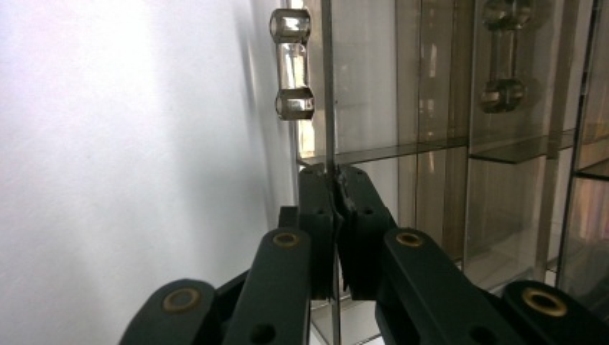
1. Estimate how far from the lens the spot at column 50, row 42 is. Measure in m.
In this image, the depth of the spot at column 50, row 42 is roughly 0.088 metres.
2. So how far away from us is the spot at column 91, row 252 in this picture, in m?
Relative to the camera, the spot at column 91, row 252 sits at a depth of 0.102 metres.
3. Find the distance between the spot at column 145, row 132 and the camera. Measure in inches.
The spot at column 145, row 132 is at a depth of 4.0 inches.
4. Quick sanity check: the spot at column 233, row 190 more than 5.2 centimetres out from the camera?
yes
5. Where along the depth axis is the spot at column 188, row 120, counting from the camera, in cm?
In camera coordinates, the spot at column 188, row 120 has a depth of 10.8 centimetres.
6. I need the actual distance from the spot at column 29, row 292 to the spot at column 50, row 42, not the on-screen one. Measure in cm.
The direct distance between the spot at column 29, row 292 and the spot at column 50, row 42 works out to 7.6 centimetres.
